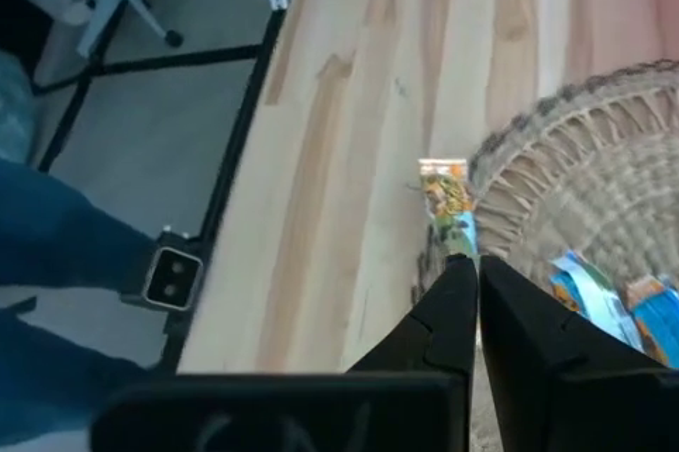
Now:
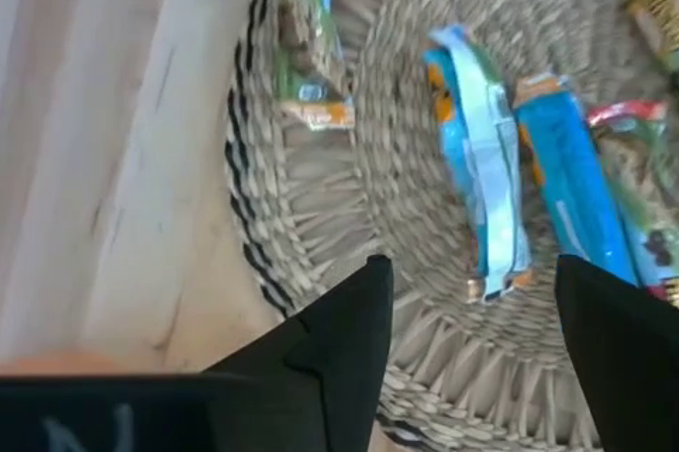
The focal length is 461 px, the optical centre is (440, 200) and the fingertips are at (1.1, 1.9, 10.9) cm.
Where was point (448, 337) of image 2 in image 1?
out of view
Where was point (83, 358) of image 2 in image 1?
out of view
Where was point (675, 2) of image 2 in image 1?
out of view
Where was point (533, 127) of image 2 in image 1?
[648, 322]
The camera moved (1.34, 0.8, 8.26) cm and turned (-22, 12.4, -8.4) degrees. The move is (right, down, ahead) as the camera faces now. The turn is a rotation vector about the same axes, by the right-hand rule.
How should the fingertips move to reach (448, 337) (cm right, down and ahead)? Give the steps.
Match in image 1: out of view, so can't triangulate
Estimated depth ≈ 22.8 cm
Right of the camera = (x - centre x) * depth / focal length = (448 - 440) * 22.8 / 461 = 0.4 cm
Down from the camera = (y - centre y) * depth / focal length = (337 - 200) * 22.8 / 461 = 6.8 cm
From the fingertips = (right, down, depth) - fingertips = (0.4, 6.8, 22.8) - (1.1, 1.9, 10.9) = (-0.7, 4.9, 11.9) cm
Between the fingers? no
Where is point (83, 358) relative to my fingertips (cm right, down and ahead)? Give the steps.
Match in image 1: out of view, so can't triangulate
Estimated depth ≈ 23.1 cm
Right of the camera ≈ -18.1 cm
Down from the camera ≈ 8.1 cm
From the fingertips = (right, down, depth) - fingertips = (-18.1, 8.1, 23.1) - (1.1, 1.9, 10.9) = (-19.2, 6.2, 12.2) cm
Between the fingers? no
